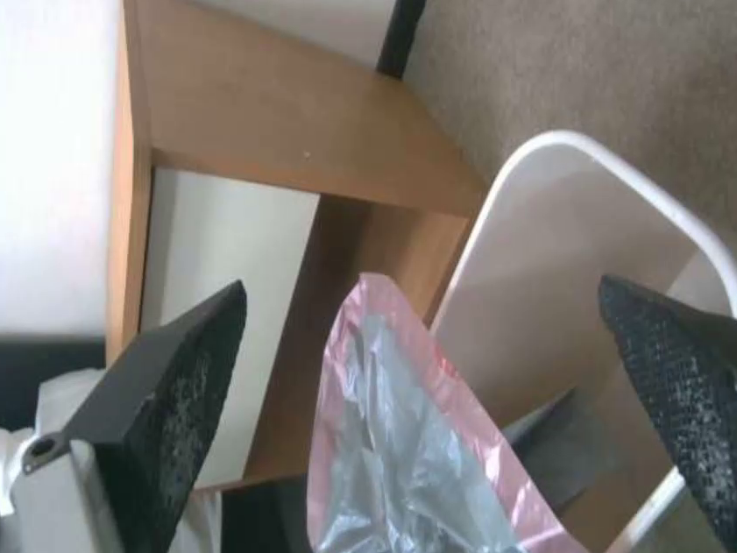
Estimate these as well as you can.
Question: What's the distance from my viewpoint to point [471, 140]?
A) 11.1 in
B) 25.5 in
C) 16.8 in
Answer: B

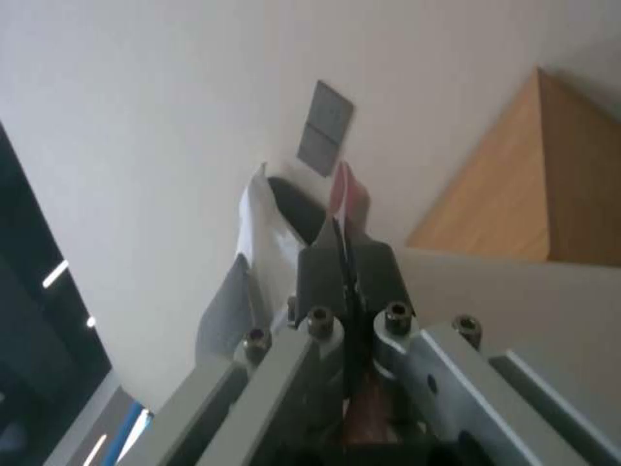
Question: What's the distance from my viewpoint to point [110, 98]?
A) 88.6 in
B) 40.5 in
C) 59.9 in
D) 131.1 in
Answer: B

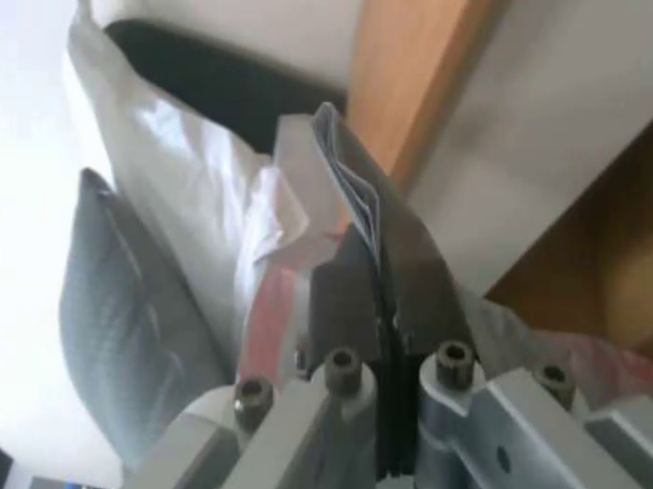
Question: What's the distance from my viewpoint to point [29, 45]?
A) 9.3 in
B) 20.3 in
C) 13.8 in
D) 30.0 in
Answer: D

